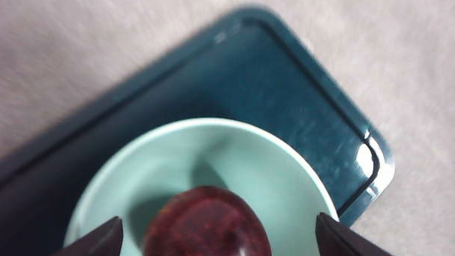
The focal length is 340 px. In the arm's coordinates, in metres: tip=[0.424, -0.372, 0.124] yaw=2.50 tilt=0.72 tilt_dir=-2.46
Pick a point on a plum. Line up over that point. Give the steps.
Plum: pixel (206, 253)
Spot straight below the gripper: (209, 231)
Error right in the image: about -0.002 m
Error up in the image: about -0.009 m
Image right, in the arm's axes = (cos(yaw), sin(yaw)) = (cos(2.50), sin(2.50)) = (-0.801, 0.598)
Image up, in the arm's axes = (-sin(yaw), cos(yaw)) = (-0.598, -0.801)
Move = error right * image right + error up * image up = -0.002 * (-0.801, 0.598) + (-0.009) * (-0.598, -0.801) = (0.007, 0.006) m
Target = tip + move = (0.424, -0.372) + (0.007, 0.006) = (0.431, -0.366) m
Length of the move = sqrt(0.007^2 + 0.006^2) = 0.009 m
Lined up before the move (within 0.02 m)? 0.009 < 0.02, so yes
